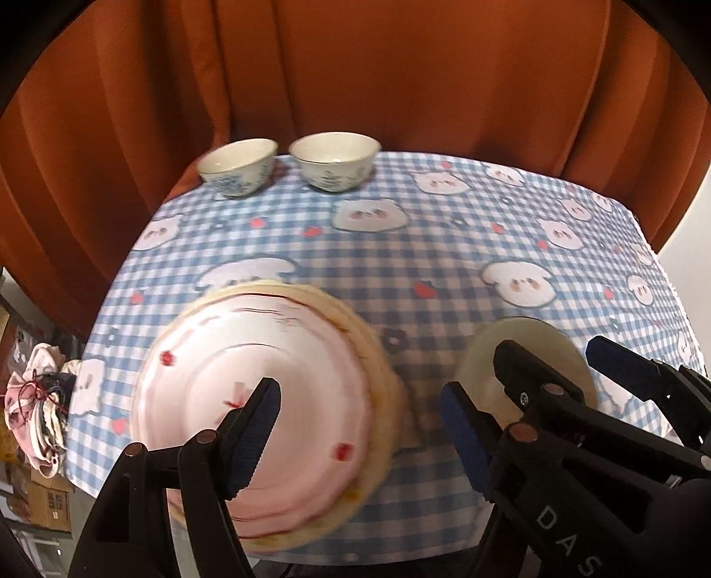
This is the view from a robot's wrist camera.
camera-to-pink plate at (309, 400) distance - 7.3 inches
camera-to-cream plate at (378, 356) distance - 7.7 inches
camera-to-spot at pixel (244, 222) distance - 13.4 inches
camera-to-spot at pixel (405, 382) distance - 8.9 inches
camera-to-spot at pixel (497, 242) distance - 13.2 inches
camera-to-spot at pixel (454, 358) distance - 9.4 inches
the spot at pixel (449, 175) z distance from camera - 17.1 inches
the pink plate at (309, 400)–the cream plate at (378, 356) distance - 2.3 inches
